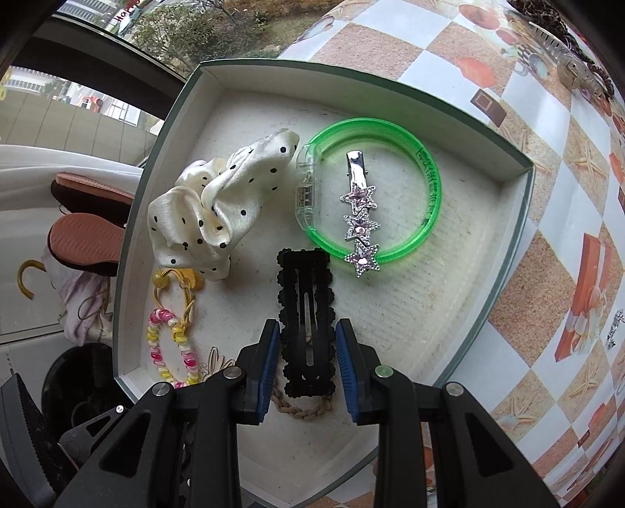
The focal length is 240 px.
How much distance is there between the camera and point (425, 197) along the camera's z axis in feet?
0.369

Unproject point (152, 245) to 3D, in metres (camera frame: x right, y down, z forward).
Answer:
(-0.075, -0.011, 0.100)

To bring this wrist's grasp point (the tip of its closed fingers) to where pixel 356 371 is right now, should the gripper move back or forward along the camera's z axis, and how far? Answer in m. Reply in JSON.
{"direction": "back", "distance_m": 0.052}

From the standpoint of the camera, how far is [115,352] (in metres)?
0.162

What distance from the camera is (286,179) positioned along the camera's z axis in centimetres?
13.2

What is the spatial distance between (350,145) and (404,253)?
67 millimetres

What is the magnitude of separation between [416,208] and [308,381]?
10.9cm

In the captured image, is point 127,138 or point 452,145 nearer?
point 452,145

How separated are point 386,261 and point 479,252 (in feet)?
0.187

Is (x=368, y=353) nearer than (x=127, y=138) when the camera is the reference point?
Yes

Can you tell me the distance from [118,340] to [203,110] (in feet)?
0.681

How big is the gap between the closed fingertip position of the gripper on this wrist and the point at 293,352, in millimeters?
14

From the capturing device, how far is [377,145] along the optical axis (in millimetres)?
117

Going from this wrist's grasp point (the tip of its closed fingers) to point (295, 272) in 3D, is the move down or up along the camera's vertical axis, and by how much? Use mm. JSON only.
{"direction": "up", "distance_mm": 34}

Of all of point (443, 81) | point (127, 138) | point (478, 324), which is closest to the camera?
point (478, 324)

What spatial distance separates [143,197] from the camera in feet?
0.451

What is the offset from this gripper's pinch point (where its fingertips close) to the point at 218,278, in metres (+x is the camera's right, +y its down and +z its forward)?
(-0.053, -0.030, 0.006)

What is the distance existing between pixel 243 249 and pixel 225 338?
6.2 centimetres

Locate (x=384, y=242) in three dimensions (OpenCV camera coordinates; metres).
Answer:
(0.041, -0.013, 0.121)

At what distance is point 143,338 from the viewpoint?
188 millimetres

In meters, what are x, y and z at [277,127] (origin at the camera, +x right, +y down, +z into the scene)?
(-0.018, -0.088, 0.134)

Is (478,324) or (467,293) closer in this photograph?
(478,324)

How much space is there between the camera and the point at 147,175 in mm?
132

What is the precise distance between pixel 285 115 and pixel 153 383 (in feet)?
0.887

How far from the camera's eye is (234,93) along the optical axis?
0.141 metres

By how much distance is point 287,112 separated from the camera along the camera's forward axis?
0.131 metres

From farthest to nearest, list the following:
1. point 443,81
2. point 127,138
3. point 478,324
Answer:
1. point 127,138
2. point 443,81
3. point 478,324
